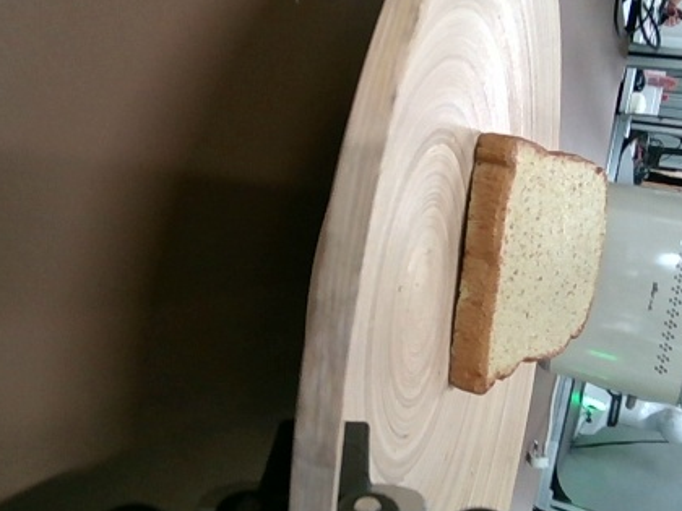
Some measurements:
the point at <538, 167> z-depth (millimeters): 268
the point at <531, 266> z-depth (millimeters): 286
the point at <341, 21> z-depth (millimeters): 192
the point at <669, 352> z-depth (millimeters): 676
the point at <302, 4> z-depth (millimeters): 172
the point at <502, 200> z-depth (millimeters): 257
